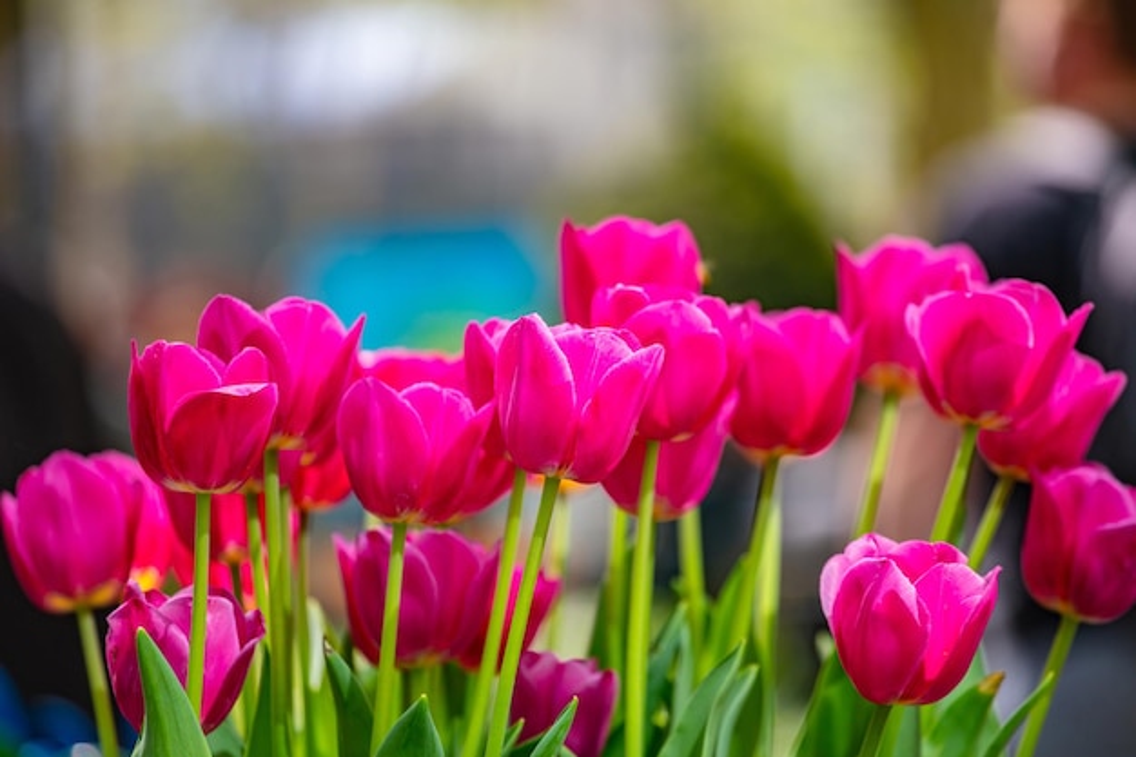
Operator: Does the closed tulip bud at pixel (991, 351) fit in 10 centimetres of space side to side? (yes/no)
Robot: yes
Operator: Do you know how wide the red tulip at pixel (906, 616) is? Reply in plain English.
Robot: To grasp the red tulip at pixel (906, 616), the gripper must open about 6.0 centimetres.
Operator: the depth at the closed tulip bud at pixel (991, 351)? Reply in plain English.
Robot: Judging by eye, the closed tulip bud at pixel (991, 351) is 101.6 centimetres from the camera.
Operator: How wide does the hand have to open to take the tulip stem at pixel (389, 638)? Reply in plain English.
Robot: The width of the tulip stem at pixel (389, 638) is 0.6 centimetres.
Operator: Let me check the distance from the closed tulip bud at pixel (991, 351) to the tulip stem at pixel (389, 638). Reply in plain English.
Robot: The 3D distance between the closed tulip bud at pixel (991, 351) and the tulip stem at pixel (389, 638) comes to 24.4 centimetres.
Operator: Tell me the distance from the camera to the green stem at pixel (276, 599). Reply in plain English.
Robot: The distance from the camera to the green stem at pixel (276, 599) comes out to 102.5 centimetres.
